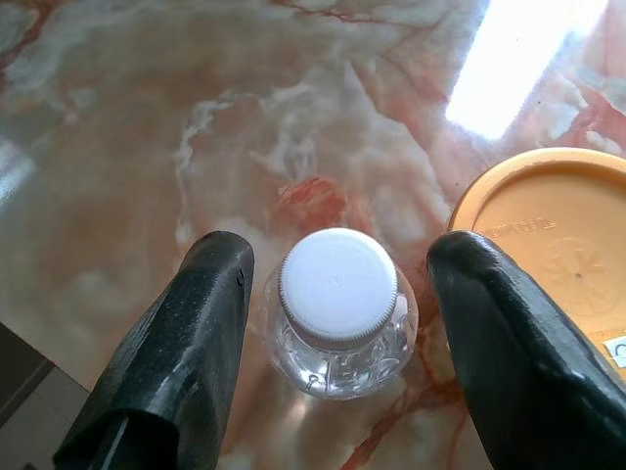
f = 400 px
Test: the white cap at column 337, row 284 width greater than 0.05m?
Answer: no
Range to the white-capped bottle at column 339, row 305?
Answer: 0.087m
